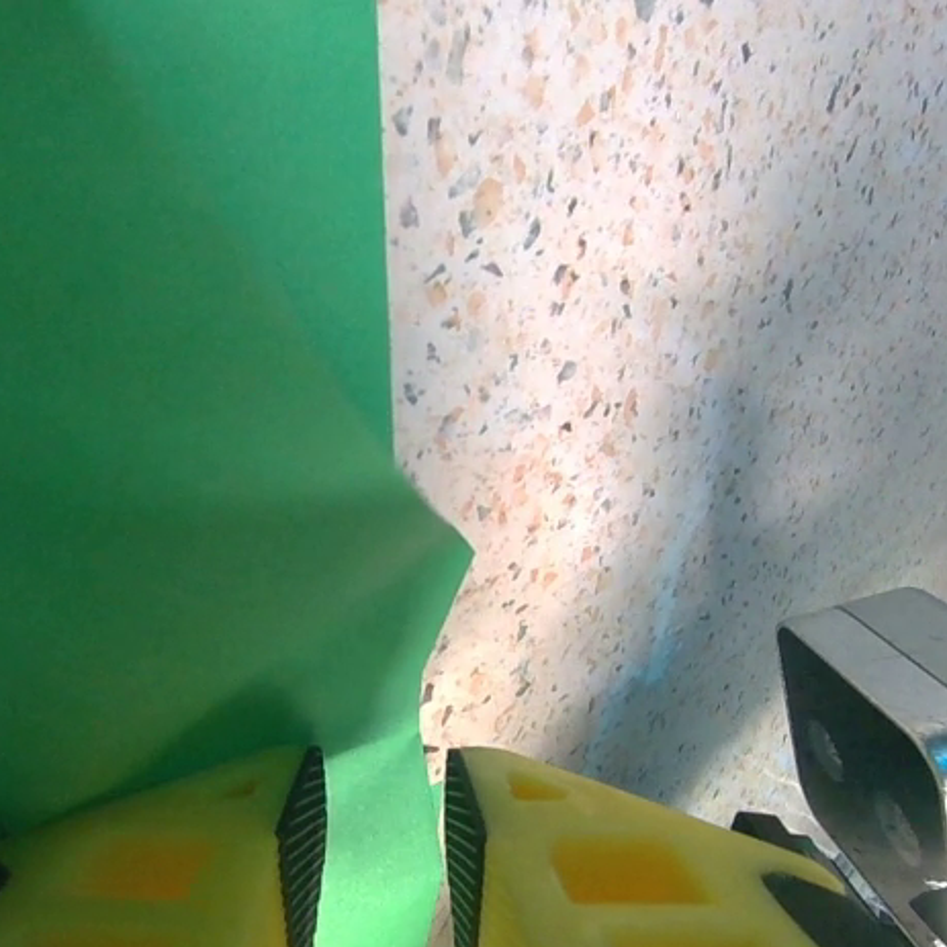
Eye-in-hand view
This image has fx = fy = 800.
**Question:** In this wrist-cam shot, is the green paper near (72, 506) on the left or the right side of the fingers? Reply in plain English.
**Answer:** Left, that's it.

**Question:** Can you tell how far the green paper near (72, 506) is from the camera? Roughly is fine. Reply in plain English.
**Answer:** About 6 cm from the camera.

